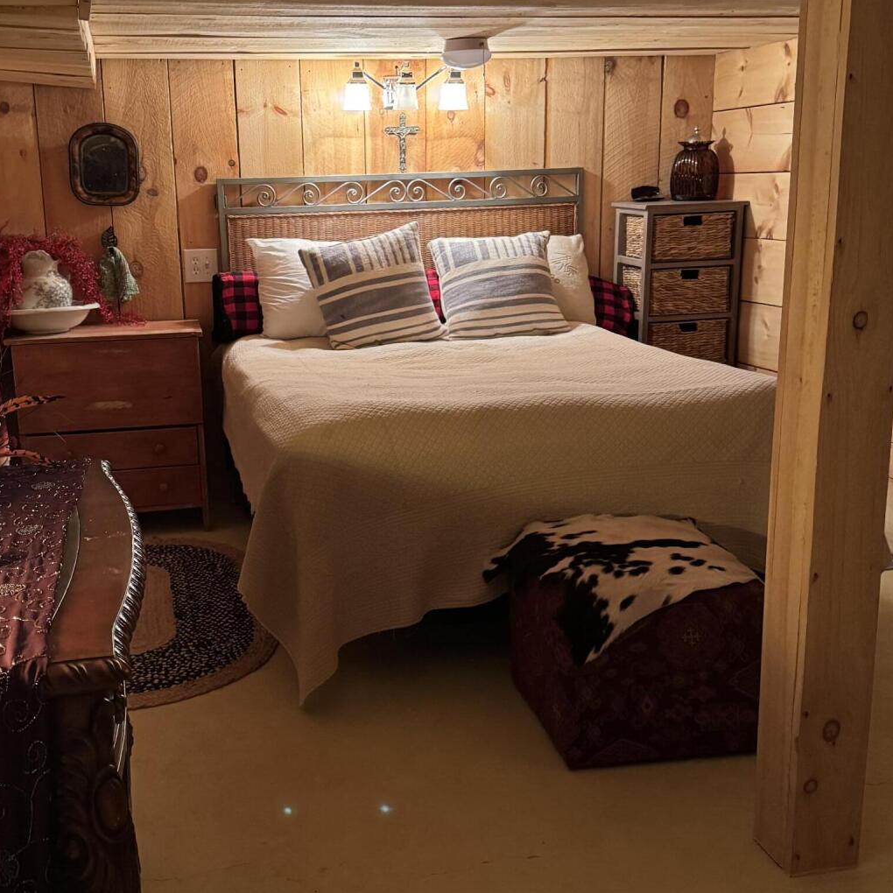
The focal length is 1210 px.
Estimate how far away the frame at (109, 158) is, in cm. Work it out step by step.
Endpoints: (104, 121), (104, 206)
Real span ≈ 33.6 cm
Apparent span = 206 − 121 = 85 px
Depth = focal length × real span / apparent span = 1210 × 33.6 / 85 = 478.3 cm
